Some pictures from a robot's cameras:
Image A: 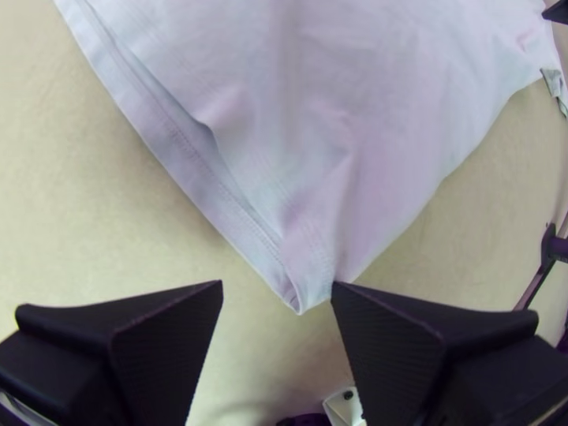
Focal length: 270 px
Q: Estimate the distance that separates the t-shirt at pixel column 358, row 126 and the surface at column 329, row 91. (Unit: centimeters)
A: 2.4
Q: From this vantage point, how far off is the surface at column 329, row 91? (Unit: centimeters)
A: 13.2
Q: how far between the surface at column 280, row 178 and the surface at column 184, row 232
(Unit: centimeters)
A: 5.5
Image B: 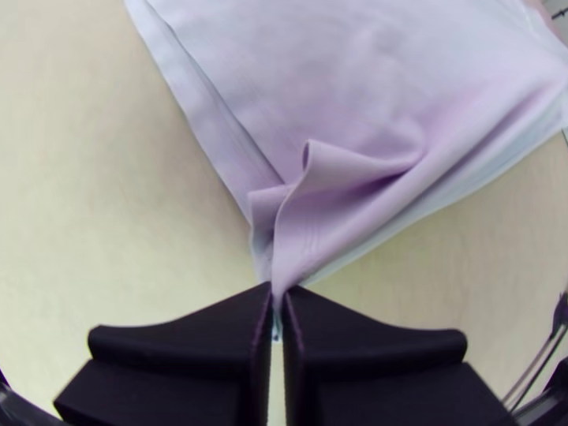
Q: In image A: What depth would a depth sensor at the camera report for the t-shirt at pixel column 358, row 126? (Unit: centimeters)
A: 13.7
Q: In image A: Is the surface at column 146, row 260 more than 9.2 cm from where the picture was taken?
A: Yes.
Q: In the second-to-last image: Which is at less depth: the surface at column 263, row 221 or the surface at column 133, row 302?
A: surface at column 133, row 302
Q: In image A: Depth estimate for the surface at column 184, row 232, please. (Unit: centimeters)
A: 13.1
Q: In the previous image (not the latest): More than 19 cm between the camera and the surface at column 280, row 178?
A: No.
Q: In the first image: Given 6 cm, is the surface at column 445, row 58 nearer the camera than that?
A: No.
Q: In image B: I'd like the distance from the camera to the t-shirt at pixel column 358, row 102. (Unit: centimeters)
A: 14.0
